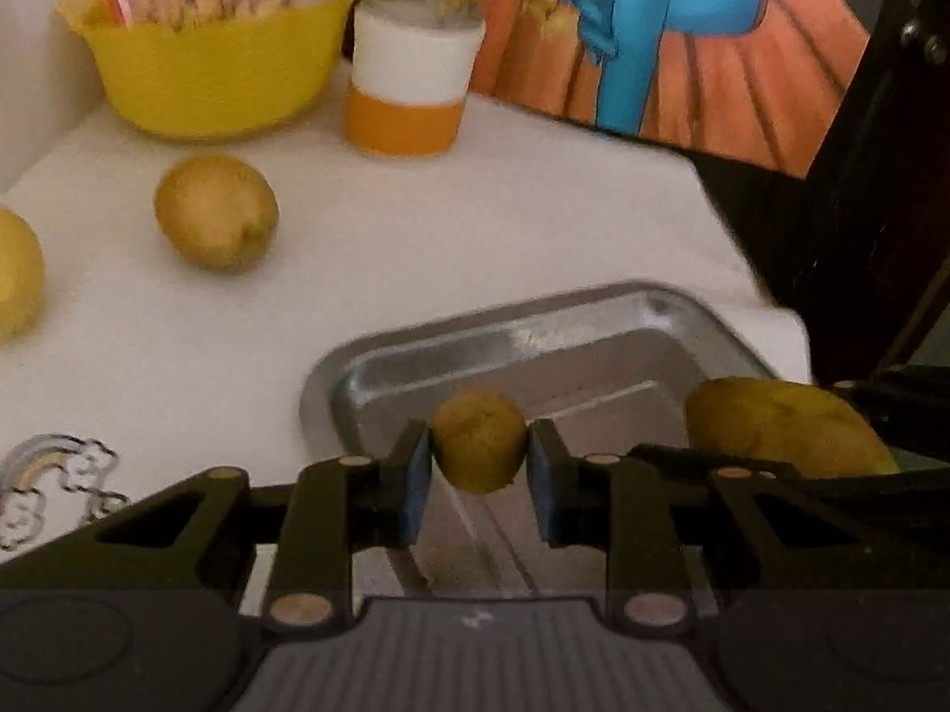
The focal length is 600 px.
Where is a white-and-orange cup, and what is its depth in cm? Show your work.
Location: (409, 82)
Edges: (352, 62), (469, 79)
Span in pixels = sqrt((469 - 352)^2 + (79 - 62)^2) = 118 px
Actual span: about 7.4 cm
Distance = focal length * actual span / span in pixels = 600 * 7.4 / 118 = 37.6 cm
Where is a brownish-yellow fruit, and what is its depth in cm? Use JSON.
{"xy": [215, 211], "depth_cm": 24.2}
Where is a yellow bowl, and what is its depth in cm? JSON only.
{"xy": [204, 73], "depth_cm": 29.8}
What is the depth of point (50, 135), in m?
0.323
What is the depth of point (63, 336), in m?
0.216
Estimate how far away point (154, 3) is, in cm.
26.4
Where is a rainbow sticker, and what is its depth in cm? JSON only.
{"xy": [32, 468], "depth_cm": 16.6}
